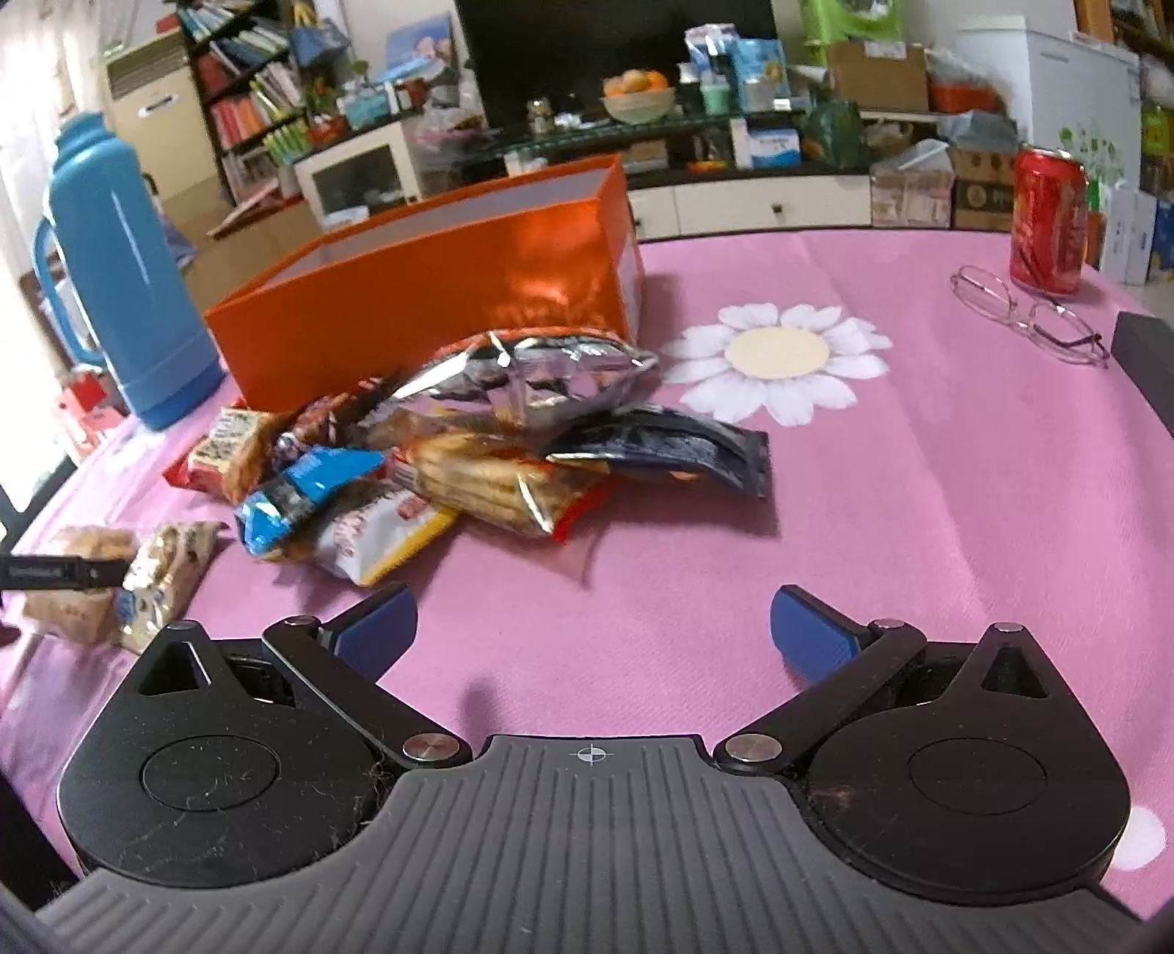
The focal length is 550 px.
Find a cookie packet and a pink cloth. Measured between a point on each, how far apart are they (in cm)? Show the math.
Cookie packet: at (642, 439), depth ≈ 20.3 cm
Pink cloth: at (992, 481), depth ≈ 18.5 cm
Offset in the image plane ≈ 14.8 cm
Depth offset = 20.3 - 18.5 = 1.8 cm
Straight-line distance = √(offset in the image plane² + depth offset²) = √(14.8² + 1.8²) = 14.9 cm
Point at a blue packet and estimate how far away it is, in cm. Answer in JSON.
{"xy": [291, 498], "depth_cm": 20.6}
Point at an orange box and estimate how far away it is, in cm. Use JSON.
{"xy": [544, 246], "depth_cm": 25.9}
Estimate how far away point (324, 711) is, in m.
0.066
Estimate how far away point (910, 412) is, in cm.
23.1
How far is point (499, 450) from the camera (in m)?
0.216
